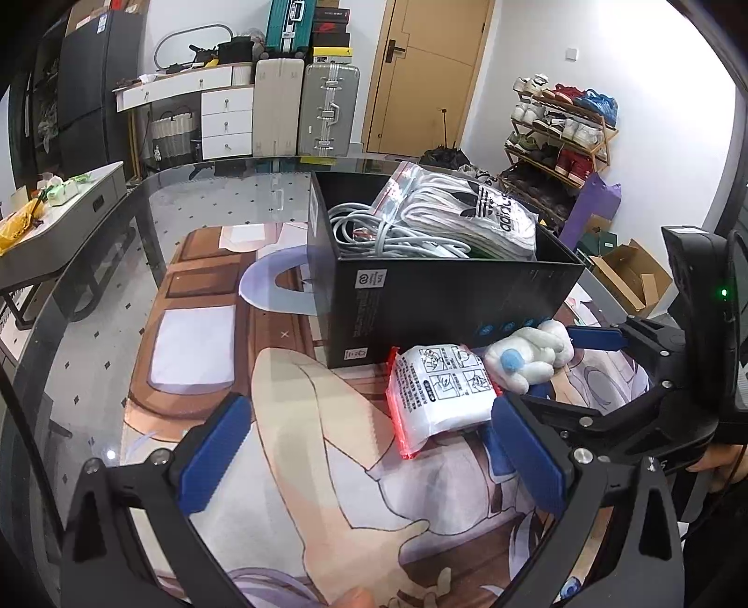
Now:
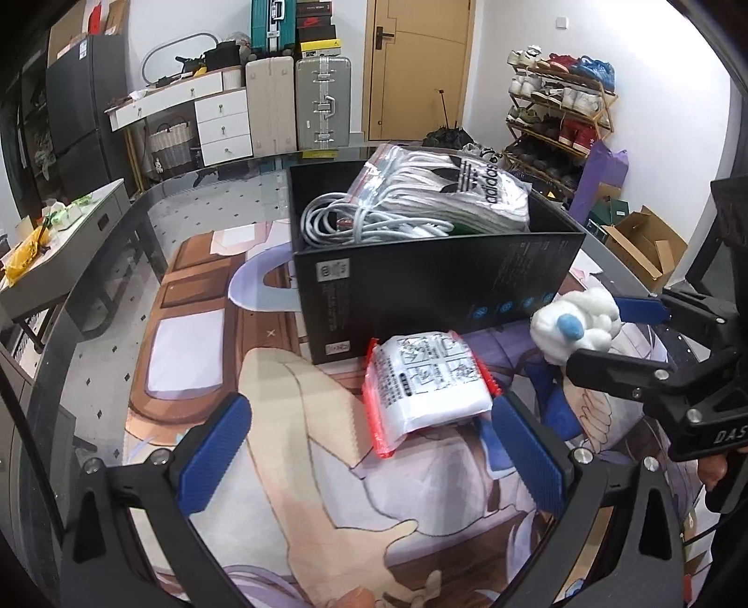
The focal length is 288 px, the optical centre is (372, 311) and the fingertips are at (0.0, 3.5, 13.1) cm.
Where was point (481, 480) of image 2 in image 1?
[485, 483]
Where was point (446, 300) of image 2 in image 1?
[458, 316]
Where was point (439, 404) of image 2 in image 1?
[458, 410]
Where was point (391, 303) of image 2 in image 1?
[413, 315]
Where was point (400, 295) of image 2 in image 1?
[423, 308]
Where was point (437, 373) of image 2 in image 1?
[455, 382]
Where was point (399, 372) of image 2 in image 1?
[422, 380]
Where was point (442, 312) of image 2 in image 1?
[453, 326]
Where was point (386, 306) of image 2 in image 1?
[406, 317]
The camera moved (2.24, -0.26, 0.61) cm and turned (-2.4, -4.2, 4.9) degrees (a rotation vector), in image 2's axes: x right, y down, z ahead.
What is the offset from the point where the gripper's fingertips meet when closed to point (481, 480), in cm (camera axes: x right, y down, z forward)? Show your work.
Match in image 1: (485, 483)
Lens distortion: too large to triangulate
Estimated depth ≈ 11.5 cm
Right of the camera ≈ 5.3 cm
Down from the camera ≈ 8.2 cm
Offset = (right, down, depth) - fingertips = (5.3, 8.2, 11.5) - (0.0, 3.5, 13.1) = (5.3, 4.7, -1.6) cm
Between the fingers? no
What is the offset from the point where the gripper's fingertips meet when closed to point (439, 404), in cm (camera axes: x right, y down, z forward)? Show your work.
Match in image 1: (458, 410)
Lens distortion: small
Corrected for the turn = (458, 410) rotated by (2.4, 4.2, -4.9) degrees = (488, 390)
Parallax in x = 488 - 439 = 49 px
Pixels from centre = 488 - 372 = 116 px
Depth = (focal length · move right - pixels from centre · move ahead) / parallax = (288 · 2.24 - 116 · 0.61) / 49 = (645.12 - 70.76) / 49 = 574.36 / 49 = 11.7 cm
Right of the camera ≈ 2.9 cm
Down from the camera ≈ 4.0 cm
Offset = (right, down, depth) - fingertips = (2.9, 4.0, 11.7) - (0.0, 3.5, 13.1) = (2.9, 0.5, -1.4) cm
Between the fingers? maybe
